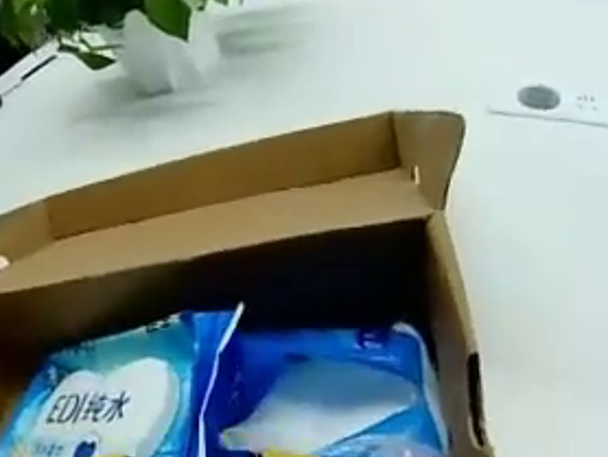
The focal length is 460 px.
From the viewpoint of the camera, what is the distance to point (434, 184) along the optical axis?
0.621 ft

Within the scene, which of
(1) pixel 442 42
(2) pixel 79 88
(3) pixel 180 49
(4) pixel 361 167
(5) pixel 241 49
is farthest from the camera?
(2) pixel 79 88

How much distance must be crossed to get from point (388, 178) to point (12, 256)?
0.918 feet

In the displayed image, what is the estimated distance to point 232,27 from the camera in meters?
0.715

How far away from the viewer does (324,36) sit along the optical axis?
56.8 cm

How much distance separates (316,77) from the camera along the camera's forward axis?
481mm

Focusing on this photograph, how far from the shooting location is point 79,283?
0.651ft

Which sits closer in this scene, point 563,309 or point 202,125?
point 563,309

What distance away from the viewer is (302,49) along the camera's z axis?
21.81 inches

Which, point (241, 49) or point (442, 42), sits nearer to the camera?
point (442, 42)

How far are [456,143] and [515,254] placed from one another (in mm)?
121

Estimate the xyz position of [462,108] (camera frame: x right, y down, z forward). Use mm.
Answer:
(140, -102, 372)

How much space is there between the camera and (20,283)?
215 millimetres

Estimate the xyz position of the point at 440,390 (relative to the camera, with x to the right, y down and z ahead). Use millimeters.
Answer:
(53, 58, 160)

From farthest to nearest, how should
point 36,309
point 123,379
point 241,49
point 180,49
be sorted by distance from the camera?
point 241,49 > point 180,49 > point 36,309 > point 123,379

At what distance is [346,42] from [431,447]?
19.40 inches

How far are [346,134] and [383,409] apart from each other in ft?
0.675

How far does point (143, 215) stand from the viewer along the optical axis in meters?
0.348

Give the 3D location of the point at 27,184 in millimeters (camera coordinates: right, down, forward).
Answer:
(-354, -62, 519)

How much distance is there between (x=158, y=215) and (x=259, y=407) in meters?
0.222

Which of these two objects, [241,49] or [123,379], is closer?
[123,379]

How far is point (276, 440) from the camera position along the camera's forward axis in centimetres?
15.1

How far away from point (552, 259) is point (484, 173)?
86 millimetres
